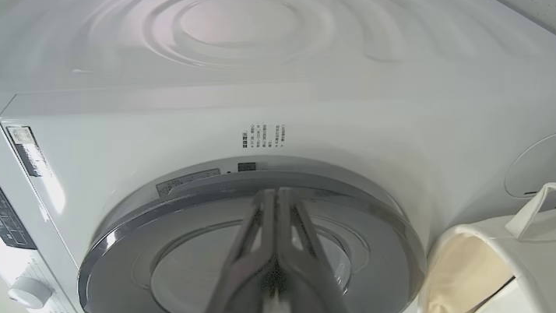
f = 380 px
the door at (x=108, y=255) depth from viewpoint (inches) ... 18.4
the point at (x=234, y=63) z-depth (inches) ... 18.6
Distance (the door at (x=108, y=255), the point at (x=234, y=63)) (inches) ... 11.1
